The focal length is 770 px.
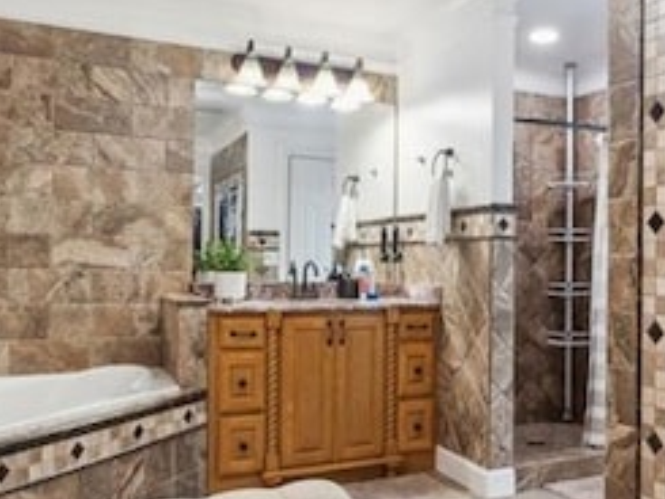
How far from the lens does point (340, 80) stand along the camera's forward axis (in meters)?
4.97

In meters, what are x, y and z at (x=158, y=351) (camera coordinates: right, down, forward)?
(-0.93, 0.58, 4.51)

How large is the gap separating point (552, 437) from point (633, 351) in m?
2.71

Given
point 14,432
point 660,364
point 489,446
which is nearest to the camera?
point 660,364

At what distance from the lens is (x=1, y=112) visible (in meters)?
4.30

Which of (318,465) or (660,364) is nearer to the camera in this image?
(660,364)

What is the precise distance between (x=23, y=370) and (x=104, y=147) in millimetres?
1240

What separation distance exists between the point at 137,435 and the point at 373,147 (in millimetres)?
2433

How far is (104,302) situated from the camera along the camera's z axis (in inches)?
174

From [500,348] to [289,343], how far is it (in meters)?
1.09

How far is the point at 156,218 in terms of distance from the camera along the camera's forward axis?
14.9 ft

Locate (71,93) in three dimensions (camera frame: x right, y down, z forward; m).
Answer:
(-1.32, -0.81, 4.42)

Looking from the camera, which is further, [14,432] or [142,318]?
[142,318]

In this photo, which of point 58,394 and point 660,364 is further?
point 58,394

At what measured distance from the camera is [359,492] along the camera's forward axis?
404 cm

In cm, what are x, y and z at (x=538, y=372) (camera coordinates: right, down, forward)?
(153, 91, 545)

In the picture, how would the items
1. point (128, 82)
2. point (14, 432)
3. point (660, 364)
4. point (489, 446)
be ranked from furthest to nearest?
point (128, 82), point (489, 446), point (14, 432), point (660, 364)

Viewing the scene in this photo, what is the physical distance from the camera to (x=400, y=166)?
4.93 m

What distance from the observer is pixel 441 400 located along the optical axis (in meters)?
4.31

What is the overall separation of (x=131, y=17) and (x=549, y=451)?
342 centimetres

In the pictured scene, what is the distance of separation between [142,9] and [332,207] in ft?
5.11

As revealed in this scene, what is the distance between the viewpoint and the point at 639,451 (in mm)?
2269
